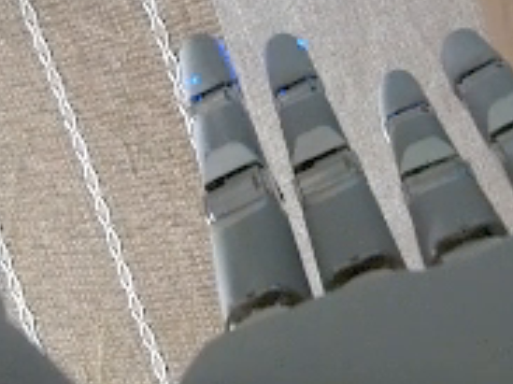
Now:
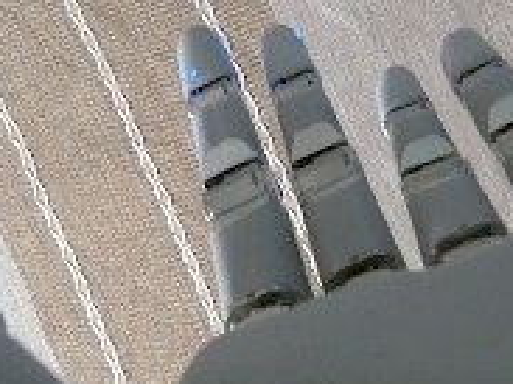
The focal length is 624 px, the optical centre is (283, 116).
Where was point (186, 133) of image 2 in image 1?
[81, 23]
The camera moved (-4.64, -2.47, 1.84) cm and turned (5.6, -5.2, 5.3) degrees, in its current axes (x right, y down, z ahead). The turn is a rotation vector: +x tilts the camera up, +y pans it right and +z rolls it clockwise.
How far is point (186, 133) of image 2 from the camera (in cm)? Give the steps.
In image 1: (81, 23)
Lens distortion: small, but non-square pixels can throw off triangulation
Depth ≈ 56.4 cm
